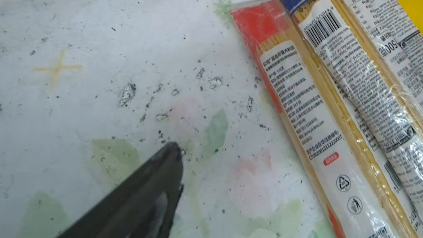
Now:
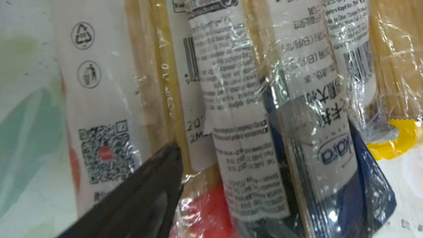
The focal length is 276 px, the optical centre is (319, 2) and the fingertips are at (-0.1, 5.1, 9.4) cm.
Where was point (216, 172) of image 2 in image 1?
out of view
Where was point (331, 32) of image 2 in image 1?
out of view
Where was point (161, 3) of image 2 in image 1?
[366, 148]
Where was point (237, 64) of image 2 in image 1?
out of view
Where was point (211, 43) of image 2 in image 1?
[411, 161]
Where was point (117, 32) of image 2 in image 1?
[359, 174]
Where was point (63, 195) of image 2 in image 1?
out of view
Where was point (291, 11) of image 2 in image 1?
out of view
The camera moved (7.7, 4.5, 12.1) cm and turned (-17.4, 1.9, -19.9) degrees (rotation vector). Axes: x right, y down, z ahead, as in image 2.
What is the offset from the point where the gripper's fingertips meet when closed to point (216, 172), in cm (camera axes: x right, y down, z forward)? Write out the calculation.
Same point in image 1: out of view, so can't triangulate
Estimated depth ≈ 12.8 cm
Right of the camera ≈ -4.8 cm
Down from the camera ≈ 7.4 cm
From the fingertips = (right, down, depth) - fingertips = (-4.8, 7.4, 12.8) - (-0.1, 5.1, 9.4) = (-4.7, 2.3, 3.4) cm
Between the fingers? no
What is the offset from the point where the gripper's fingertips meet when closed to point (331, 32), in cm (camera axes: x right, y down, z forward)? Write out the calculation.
Same point in image 1: out of view, so can't triangulate
Estimated depth ≈ 15.0 cm
Right of the camera = (x - centre x) · depth / focal length = (331 - 319) · 15.0 / 276 = 0.7 cm
Down from the camera = (y - centre y) · depth / focal length = (32 - 2) · 15.0 / 276 = 1.6 cm
From the fingertips = (right, down, depth) - fingertips = (0.7, 1.6, 15.0) - (-0.1, 5.1, 9.4) = (0.8, -3.5, 5.6) cm
Between the fingers? no
